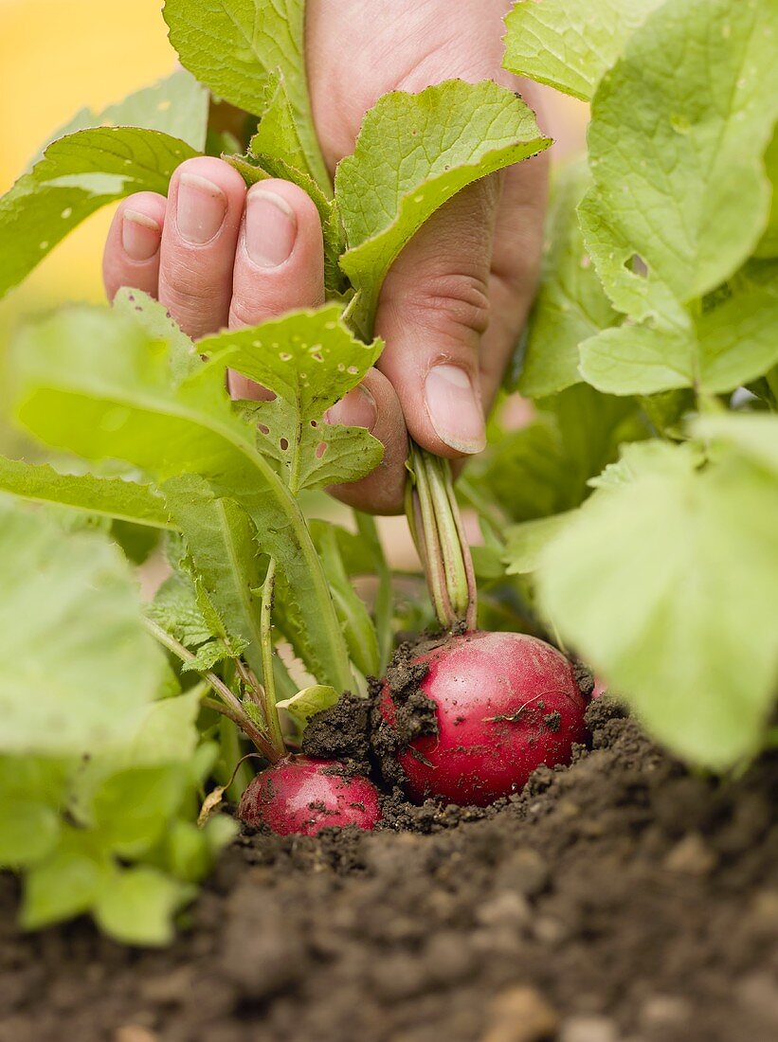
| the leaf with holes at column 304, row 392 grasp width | 1.2 inches |
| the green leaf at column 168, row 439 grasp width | 1.5 inches |
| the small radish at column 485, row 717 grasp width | 1.4 inches |
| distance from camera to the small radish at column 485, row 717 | 10.2 inches |
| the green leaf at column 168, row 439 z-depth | 8.7 inches |
